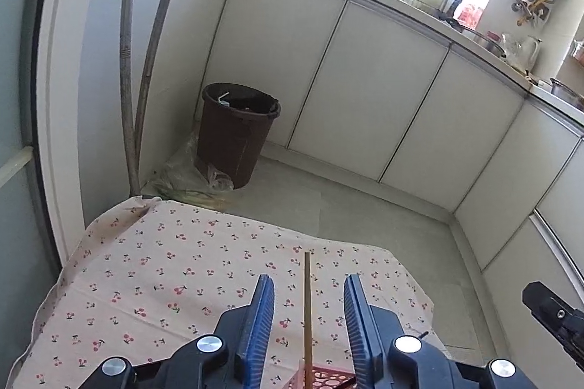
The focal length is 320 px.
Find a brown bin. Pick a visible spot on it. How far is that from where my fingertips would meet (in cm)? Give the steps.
Where the fingertips would meet: pixel (310, 289), depth ≈ 13.1 cm
Brown bin: pixel (237, 113), depth ≈ 85.4 cm
Forward = object depth - fingertip depth = 85.4 - 13.1 = 72.3 cm
Right of the fingertips ≈ -20.6 cm
Down from the fingertips ≈ -29.8 cm
Total distance = √(forward² + right² + down²) = √(72.3² + (-20.6)² + (-29.8)²) = 80.9 cm
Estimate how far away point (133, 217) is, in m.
0.481
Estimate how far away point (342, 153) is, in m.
1.234
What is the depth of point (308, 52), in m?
1.010
